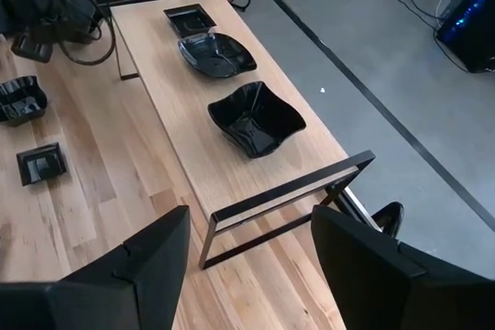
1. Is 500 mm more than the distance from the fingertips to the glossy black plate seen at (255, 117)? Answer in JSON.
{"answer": true}
